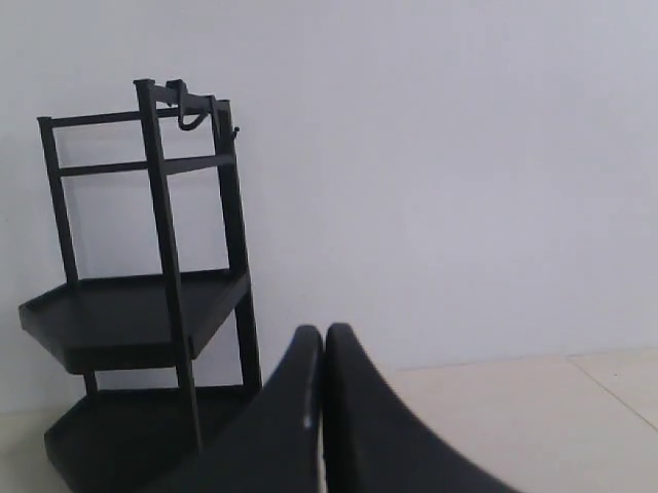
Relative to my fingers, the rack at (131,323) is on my left.
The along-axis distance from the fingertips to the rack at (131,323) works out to 31.5 cm.
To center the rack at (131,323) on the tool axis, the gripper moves 17.9 cm left and 18.0 cm down.
